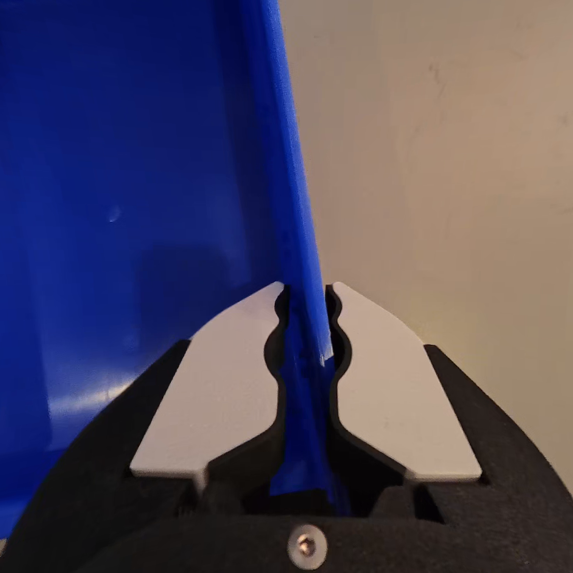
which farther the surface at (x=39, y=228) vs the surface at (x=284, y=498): The surface at (x=39, y=228).
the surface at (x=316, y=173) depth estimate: 21 centimetres.
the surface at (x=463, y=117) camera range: 20 centimetres.
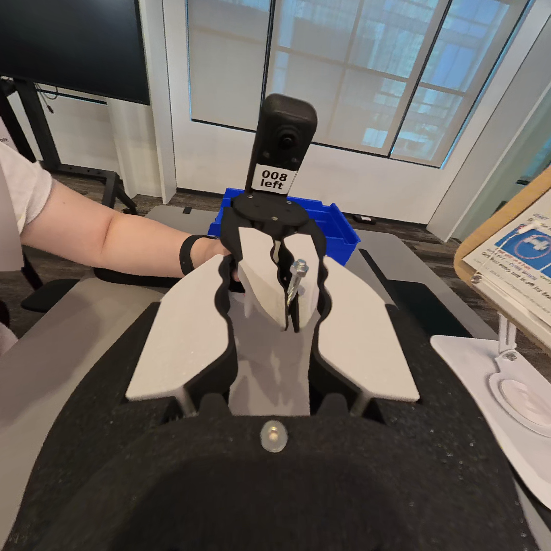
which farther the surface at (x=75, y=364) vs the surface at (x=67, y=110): The surface at (x=67, y=110).
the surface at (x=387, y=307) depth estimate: 9 centimetres.
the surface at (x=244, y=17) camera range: 202 centimetres.
